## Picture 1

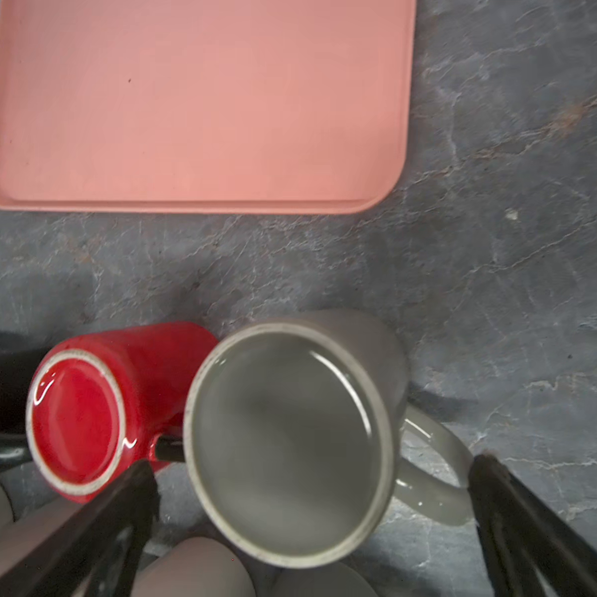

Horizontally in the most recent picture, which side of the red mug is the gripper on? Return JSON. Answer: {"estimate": "right"}
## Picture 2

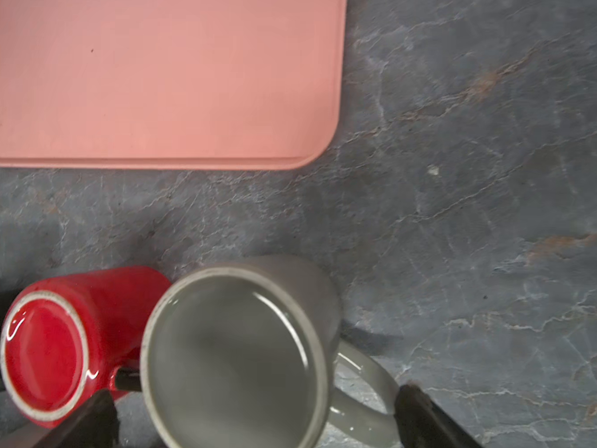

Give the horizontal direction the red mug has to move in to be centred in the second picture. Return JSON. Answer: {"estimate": "right"}
